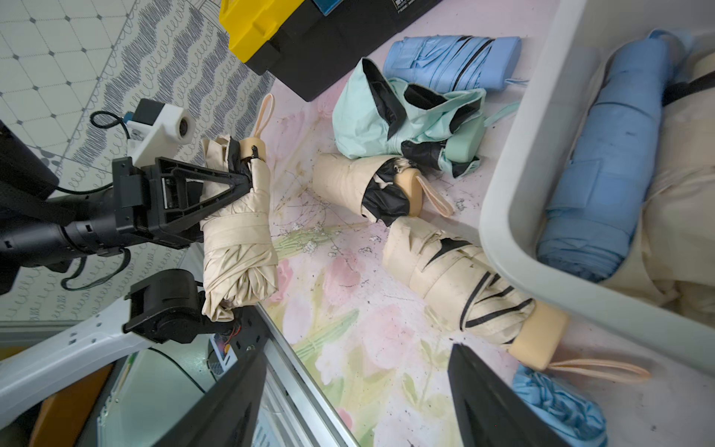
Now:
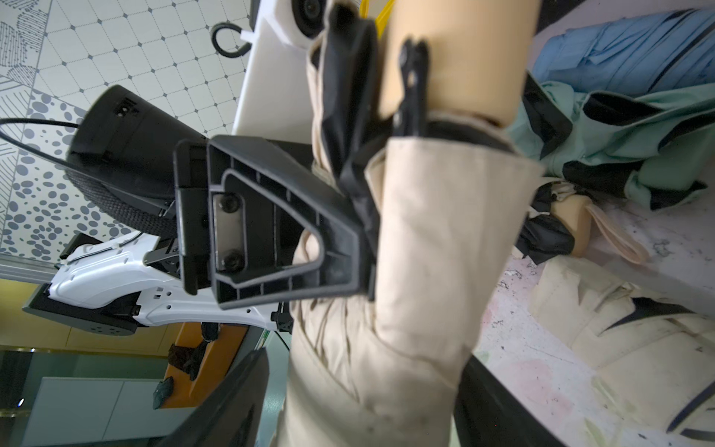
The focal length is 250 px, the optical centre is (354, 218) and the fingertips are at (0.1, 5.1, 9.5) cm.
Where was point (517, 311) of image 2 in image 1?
[378, 269]
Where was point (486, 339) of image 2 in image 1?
[357, 298]
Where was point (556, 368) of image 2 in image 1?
[404, 308]
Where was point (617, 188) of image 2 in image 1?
[434, 162]
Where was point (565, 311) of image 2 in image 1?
[403, 259]
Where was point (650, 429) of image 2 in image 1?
[455, 332]
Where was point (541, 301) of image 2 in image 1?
[389, 255]
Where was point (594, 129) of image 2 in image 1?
[417, 115]
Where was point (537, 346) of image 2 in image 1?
[391, 294]
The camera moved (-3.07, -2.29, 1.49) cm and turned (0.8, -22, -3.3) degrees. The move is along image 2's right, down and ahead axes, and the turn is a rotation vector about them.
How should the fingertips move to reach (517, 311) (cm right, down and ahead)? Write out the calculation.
In image 1: (378, 269)
Lens distortion: small
Without the rotation = (378, 269) rotated by (-0.8, 22, 3.3) degrees = (481, 283)
Parallax in x = 481 - 517 = -36 px
Pixels from centre = 481 - 354 = 127 px
Depth = (focal length * move right - pixels from centre * move ahead) / parallax = (250 * (-3.07) - 127 * 1.49) / (-36) = (-767.5 - 189.23) / (-36) = -956.73 / (-36) = 26.6 cm
Right of the camera: about 17.4 cm
Down from the camera: about 9.2 cm
From the fingertips = (right, down, depth) - fingertips = (17.4, 9.2, 26.6) - (0.1, 5.1, 9.5) = (17.3, 4.1, 17.1) cm
Between the fingers? no
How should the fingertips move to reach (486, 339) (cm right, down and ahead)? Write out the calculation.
In image 1: (357, 298)
Lens distortion: small
Without the rotation = (357, 298) rotated by (-0.8, 22, 3.3) degrees = (453, 311)
Parallax in x = 453 - 486 = -33 px
Pixels from centre = 453 - 354 = 99 px
Depth = (focal length * move right - pixels from centre * move ahead) / parallax = (250 * (-3.07) - 99 * 1.49) / (-33) = (-767.5 - 147.51) / (-33) = -915.01 / (-33) = 27.7 cm
Right of the camera: about 14.7 cm
Down from the camera: about 12.5 cm
From the fingertips = (right, down, depth) - fingertips = (14.7, 12.5, 27.7) - (0.1, 5.1, 9.5) = (14.6, 7.4, 18.2) cm
Between the fingers? no
